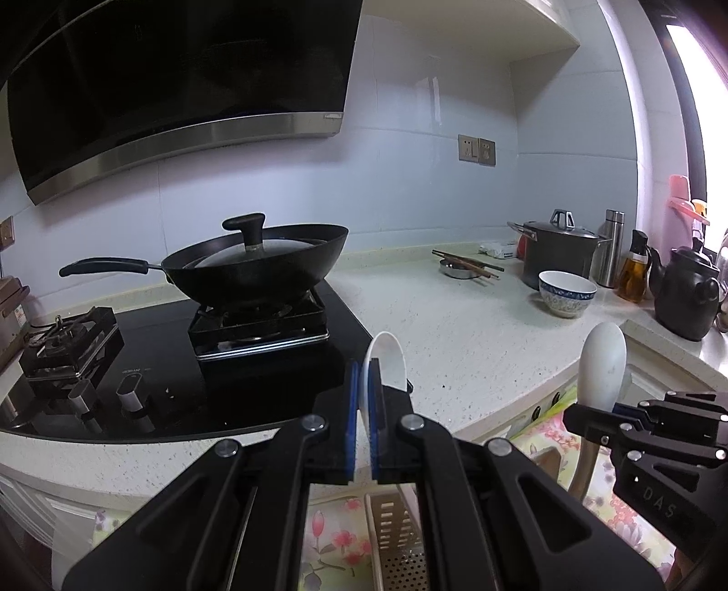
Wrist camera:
Q: Please tell me the depth of the surface at (297, 264) as seen from the camera.
1: 343 millimeters
2: 176 millimeters
A: 1
Q: What's the distance to the surface at (446, 278) from the camera position?
1: 686 millimeters
2: 204 millimeters
3: 374 millimeters
A: 1
Q: Depth of the surface at (313, 301) from the viewer?
1: 870 millimeters
2: 426 millimeters
3: 1777 millimeters
4: 3632 millimeters
A: 2
